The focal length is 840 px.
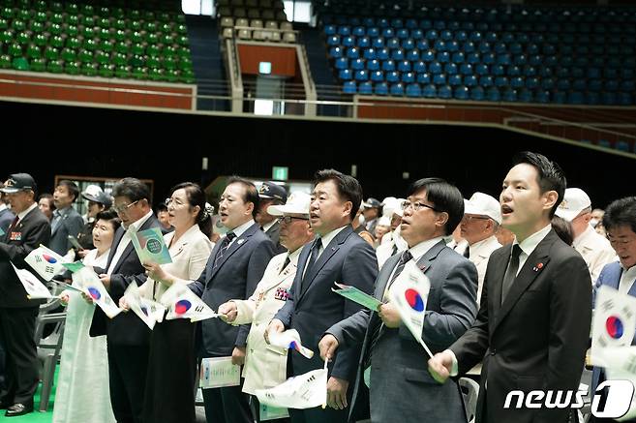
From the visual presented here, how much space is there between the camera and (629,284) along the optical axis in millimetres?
3189

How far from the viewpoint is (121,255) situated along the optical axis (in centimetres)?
510

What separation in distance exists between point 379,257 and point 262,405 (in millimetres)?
3352

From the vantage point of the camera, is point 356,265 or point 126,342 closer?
point 356,265

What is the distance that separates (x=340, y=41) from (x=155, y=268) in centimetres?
1598

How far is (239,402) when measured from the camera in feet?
14.5

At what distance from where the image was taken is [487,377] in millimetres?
2765

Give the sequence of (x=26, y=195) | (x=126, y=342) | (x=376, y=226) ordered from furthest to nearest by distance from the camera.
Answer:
(x=376, y=226)
(x=26, y=195)
(x=126, y=342)

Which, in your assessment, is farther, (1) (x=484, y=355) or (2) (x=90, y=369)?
(2) (x=90, y=369)

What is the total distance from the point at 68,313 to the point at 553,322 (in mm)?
3492

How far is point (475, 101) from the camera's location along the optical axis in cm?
1661

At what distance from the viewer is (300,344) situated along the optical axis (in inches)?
142

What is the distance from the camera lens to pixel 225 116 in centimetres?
1510

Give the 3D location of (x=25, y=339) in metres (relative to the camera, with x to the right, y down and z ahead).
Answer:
(-2.17, 0.95, 6.21)

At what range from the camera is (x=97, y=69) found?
16.5 meters

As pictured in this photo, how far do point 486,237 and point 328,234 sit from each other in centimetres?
134

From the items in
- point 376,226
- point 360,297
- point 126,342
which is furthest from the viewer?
point 376,226

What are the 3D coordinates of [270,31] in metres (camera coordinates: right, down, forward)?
(-1.11, -4.22, 19.57)

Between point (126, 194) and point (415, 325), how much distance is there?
2784mm

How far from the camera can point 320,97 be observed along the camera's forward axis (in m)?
16.5

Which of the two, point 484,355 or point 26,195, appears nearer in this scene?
point 484,355

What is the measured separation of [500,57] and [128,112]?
28.7 feet

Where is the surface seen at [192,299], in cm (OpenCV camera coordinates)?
(-61, 43, 408)
